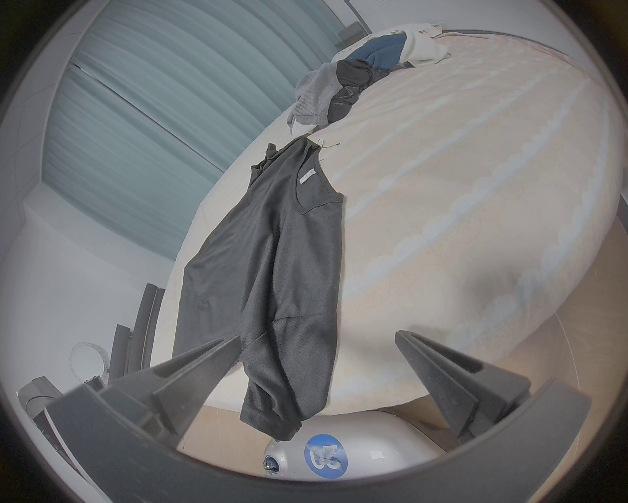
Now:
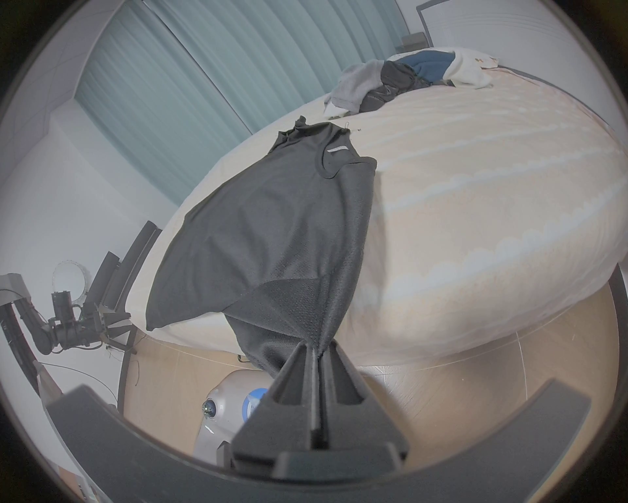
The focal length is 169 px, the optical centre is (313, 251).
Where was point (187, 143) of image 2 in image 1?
[163, 198]
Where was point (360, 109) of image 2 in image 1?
[329, 120]
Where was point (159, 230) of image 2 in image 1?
[161, 290]
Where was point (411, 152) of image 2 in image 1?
[410, 160]
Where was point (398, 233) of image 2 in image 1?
[439, 276]
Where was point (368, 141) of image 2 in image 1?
[355, 157]
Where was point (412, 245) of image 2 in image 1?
[458, 287]
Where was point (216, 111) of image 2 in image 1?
[182, 159]
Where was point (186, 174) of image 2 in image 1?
[171, 227]
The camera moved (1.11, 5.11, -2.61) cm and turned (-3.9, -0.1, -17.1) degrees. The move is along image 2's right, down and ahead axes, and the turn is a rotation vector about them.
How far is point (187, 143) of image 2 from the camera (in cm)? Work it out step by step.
In image 1: (163, 198)
Lens distortion: too large to triangulate
Estimated depth ≈ 138.0 cm
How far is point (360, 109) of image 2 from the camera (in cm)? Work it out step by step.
In image 1: (329, 120)
Lens distortion: too large to triangulate
Estimated depth ≈ 34.4 cm
